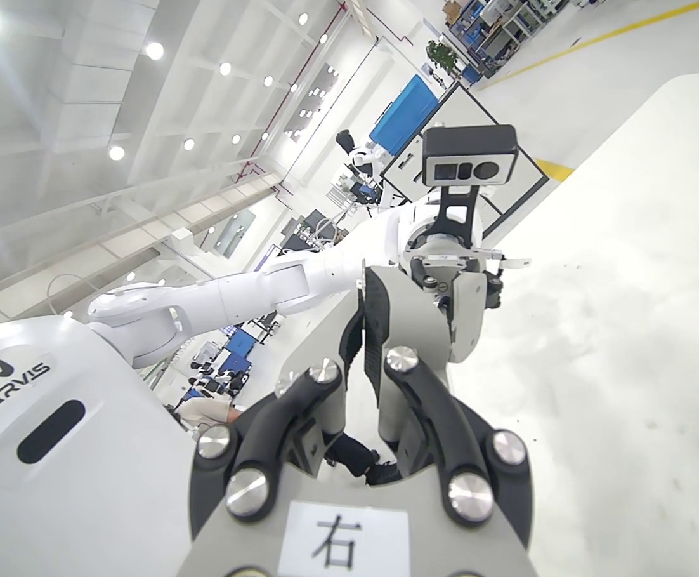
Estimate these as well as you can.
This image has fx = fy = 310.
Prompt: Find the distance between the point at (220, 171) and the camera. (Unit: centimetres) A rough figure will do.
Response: 570 cm

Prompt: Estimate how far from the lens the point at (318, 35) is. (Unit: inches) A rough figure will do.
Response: 220 in

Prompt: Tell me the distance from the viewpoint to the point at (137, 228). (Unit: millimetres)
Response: 4564 mm

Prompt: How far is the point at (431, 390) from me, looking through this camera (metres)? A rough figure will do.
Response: 0.08 m

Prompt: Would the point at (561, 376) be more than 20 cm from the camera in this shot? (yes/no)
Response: yes

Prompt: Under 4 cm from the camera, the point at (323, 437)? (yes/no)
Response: no

